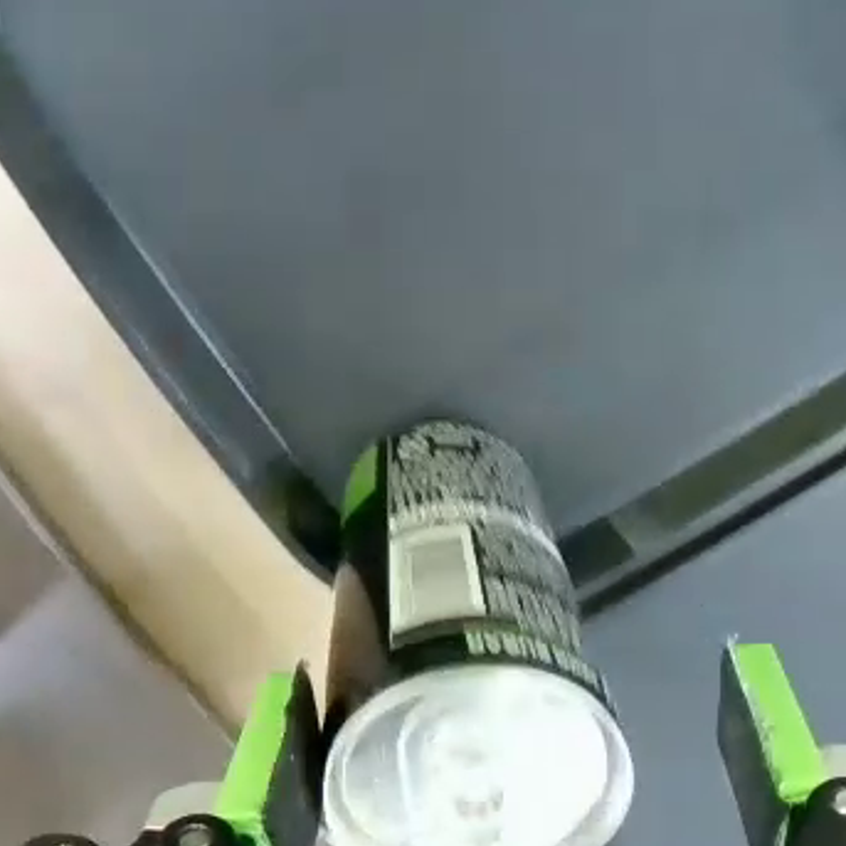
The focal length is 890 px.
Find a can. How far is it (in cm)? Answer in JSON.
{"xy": [479, 753], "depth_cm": 13.1}
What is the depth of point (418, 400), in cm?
23.3
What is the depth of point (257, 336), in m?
0.22
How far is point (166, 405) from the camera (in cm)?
22.9
